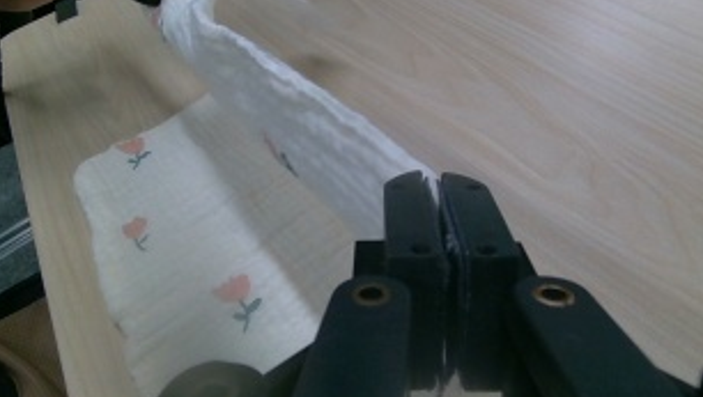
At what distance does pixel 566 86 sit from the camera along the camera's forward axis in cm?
26.9

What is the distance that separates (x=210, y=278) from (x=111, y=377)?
0.190 feet

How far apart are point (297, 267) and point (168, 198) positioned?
0.103 metres

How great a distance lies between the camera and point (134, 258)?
27.2 cm

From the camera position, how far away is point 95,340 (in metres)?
0.244

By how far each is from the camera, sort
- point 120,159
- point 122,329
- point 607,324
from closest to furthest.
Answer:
point 607,324 → point 122,329 → point 120,159

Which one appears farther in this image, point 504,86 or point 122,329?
point 504,86

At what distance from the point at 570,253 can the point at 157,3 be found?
251 mm

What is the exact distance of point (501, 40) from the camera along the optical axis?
12.10 inches

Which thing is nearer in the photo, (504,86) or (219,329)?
(219,329)

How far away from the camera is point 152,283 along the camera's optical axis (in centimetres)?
25.8

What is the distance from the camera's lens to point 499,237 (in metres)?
0.081

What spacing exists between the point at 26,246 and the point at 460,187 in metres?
1.491

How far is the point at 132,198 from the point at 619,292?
0.865 feet

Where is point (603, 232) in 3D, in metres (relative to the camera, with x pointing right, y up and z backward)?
(0.109, -0.015, -0.209)

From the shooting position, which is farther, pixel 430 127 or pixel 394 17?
pixel 394 17

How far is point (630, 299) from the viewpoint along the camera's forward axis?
0.618ft

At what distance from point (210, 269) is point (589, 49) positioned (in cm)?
24.5

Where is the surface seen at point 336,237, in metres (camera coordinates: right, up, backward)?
(-0.007, -0.019, -0.245)

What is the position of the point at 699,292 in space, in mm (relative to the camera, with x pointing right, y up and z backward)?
(134, -36, -183)

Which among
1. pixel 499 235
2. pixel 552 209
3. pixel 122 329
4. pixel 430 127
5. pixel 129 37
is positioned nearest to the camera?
pixel 499 235

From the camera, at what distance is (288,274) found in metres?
0.239

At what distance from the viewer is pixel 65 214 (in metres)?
0.311
